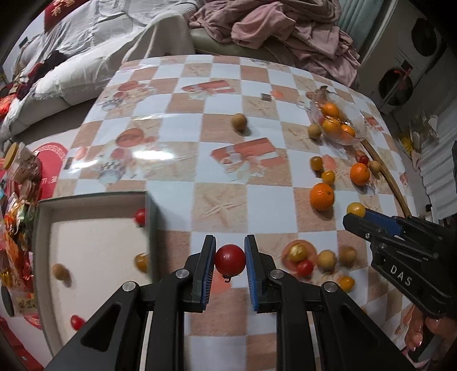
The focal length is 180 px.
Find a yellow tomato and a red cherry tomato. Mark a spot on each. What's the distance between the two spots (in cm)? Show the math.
Yellow tomato: at (356, 209), depth: about 15.1 cm
Red cherry tomato: at (230, 259), depth: about 10.7 cm
Gap in the image plane: about 13.6 cm
Depth gap = 15.1 - 10.7 = 4.4 cm
Straight-line distance = sqrt(gap in the image plane^2 + depth gap^2) = sqrt(13.6^2 + 4.4^2) = 14.3 cm
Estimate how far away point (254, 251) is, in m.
0.096
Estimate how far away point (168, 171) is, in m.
0.223
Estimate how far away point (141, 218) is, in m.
0.177
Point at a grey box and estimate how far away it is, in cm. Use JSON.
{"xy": [94, 251], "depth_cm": 16.8}
